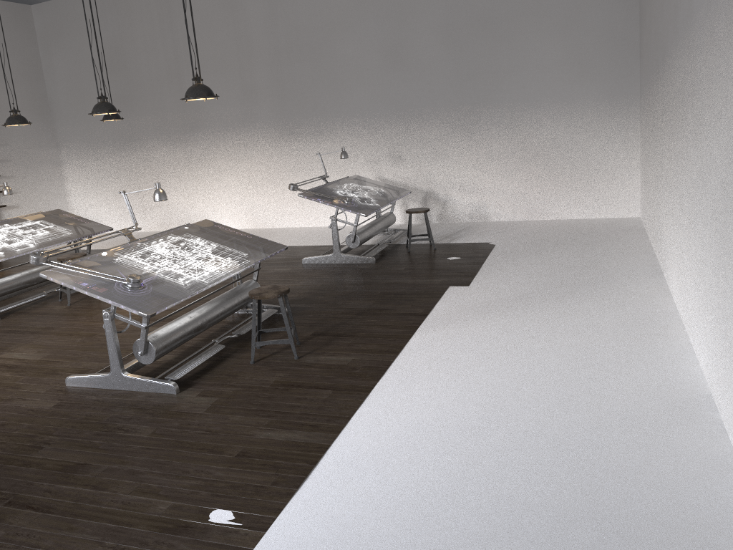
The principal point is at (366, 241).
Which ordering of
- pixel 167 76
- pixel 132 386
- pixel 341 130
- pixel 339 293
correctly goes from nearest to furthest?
pixel 132 386, pixel 339 293, pixel 341 130, pixel 167 76

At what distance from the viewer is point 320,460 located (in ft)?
11.0

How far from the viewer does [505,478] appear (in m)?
3.05

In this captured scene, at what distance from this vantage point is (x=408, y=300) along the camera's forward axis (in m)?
6.09

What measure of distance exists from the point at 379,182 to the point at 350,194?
1.22 meters

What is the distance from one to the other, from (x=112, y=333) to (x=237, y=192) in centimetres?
692

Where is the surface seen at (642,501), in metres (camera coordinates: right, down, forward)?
(1.21, 1.14, 2.79)

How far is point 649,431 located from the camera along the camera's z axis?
336cm

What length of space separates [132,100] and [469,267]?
7515 mm

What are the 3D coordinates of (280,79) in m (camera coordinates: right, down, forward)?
(-1.41, -2.67, 10.47)

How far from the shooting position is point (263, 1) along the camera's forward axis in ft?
33.7

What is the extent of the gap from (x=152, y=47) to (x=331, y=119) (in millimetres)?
3579

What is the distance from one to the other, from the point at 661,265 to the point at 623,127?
3.19 m

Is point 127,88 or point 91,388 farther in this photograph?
point 127,88

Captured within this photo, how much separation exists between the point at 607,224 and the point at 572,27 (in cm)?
280

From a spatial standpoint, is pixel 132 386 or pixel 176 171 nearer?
pixel 132 386

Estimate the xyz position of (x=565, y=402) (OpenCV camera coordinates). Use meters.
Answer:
(1.18, 0.95, 3.77)

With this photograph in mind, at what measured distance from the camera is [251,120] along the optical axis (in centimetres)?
1080

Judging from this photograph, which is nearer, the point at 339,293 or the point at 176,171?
the point at 339,293

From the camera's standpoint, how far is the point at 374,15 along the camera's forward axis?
974 centimetres

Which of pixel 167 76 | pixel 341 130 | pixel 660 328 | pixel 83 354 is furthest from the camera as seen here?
pixel 167 76

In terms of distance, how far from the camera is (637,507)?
9.03 feet

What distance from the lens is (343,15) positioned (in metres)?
9.90
